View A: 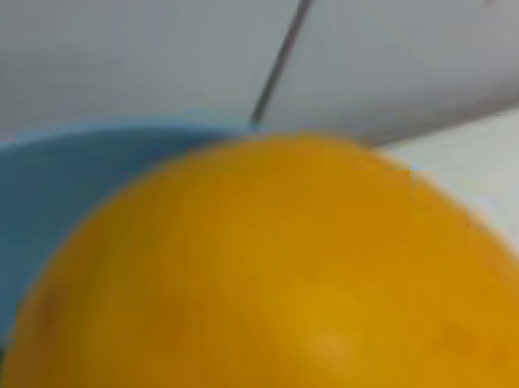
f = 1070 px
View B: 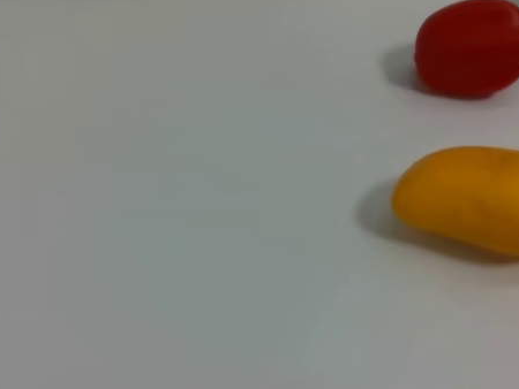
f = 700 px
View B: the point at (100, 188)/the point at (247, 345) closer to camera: the point at (247, 345)
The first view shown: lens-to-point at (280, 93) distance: 0.392m
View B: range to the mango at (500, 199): 0.395m
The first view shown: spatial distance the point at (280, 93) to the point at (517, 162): 0.108m
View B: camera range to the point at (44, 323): 0.416m
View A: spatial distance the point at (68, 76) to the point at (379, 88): 0.142m
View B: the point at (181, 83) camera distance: 0.562m
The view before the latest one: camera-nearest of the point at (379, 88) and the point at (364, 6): the point at (364, 6)
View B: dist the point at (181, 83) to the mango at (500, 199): 0.274m
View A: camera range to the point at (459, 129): 0.440m
